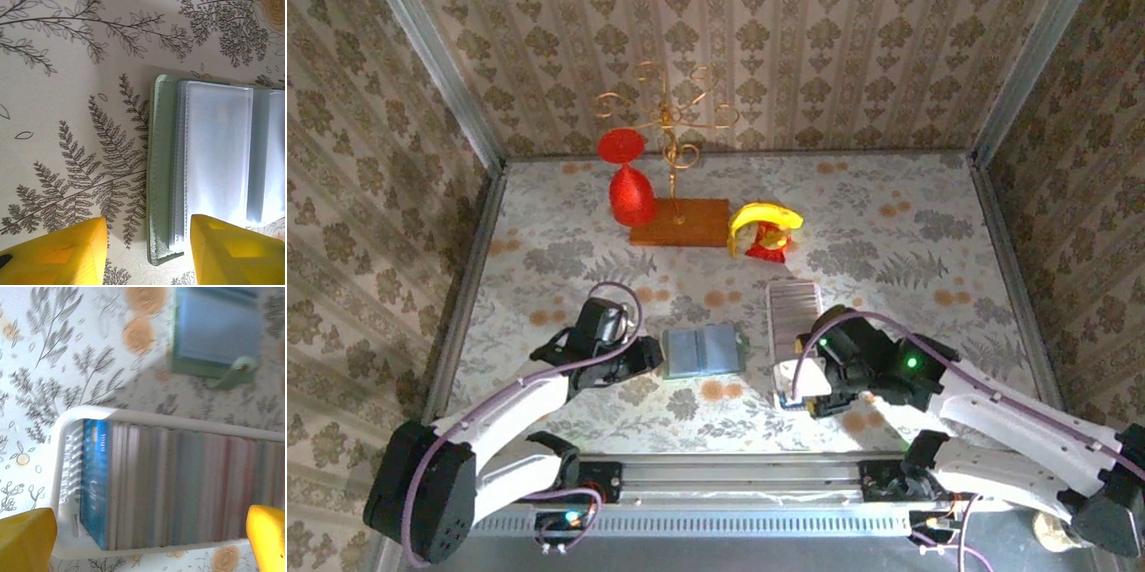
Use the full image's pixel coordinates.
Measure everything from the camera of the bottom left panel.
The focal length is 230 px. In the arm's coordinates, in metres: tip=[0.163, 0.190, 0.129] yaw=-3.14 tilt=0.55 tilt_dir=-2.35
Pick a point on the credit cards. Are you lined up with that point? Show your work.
Credit cards: at (95, 483)
Where the gripper would land: (112, 480)
Offset right in the image ≈ -0.008 m
Offset up in the image ≈ -0.006 m
Image right, in the arm's axes = (cos(yaw), sin(yaw)) = (cos(-3.14), sin(-3.14)) = (-1.000, -0.002)
Image up, in the arm's axes = (-sin(yaw), cos(yaw)) = (0.002, -1.000)
Move = offset right · image right + offset up · image up = -0.008 · (-1.000, -0.002) + (-0.006) · (0.002, -1.000) = (0.008, 0.006) m
Goal = tip + move = (0.163, 0.190) + (0.008, 0.006) = (0.171, 0.196) m
Length of the move = √(0.008² + 0.006²) = 0.010 m
Lined up (within 0.02 m)? 0.010 < 0.02, so yes
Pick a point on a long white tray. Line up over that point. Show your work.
Long white tray: at (195, 432)
Where the gripper would land: (112, 480)
Offset right in the image ≈ 0.063 m
Offset up in the image ≈ 0.029 m
Image right, in the arm's axes = (cos(yaw), sin(yaw)) = (cos(-3.14), sin(-3.14)) = (-1.000, -0.002)
Image up, in the arm's axes = (-sin(yaw), cos(yaw)) = (0.002, -1.000)
Move = offset right · image right + offset up · image up = 0.063 · (-1.000, -0.002) + 0.029 · (0.002, -1.000) = (-0.063, -0.029) m
Goal = tip + move = (0.163, 0.190) + (-0.063, -0.029) = (0.100, 0.161) m
Length of the move = √((-0.063)² + (-0.029)²) = 0.069 m
Lined up to begin with (within 0.02 m)? 0.069 ≥ 0.02, so no
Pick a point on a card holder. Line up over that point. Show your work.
Card holder: at (218, 334)
Where the gripper would land: (112, 480)
Offset right in the image ≈ 0.118 m
Offset up in the image ≈ 0.120 m
Image right, in the arm's axes = (cos(yaw), sin(yaw)) = (cos(-3.14), sin(-3.14)) = (-1.000, -0.002)
Image up, in the arm's axes = (-sin(yaw), cos(yaw)) = (0.002, -1.000)
Move = offset right · image right + offset up · image up = 0.118 · (-1.000, -0.002) + 0.120 · (0.002, -1.000) = (-0.118, -0.120) m
Goal = tip + move = (0.163, 0.190) + (-0.118, -0.120) = (0.045, 0.070) m
Length of the move = √((-0.118)² + (-0.120)²) = 0.168 m
Lined up to begin with (within 0.02 m)? 0.168 ≥ 0.02, so no
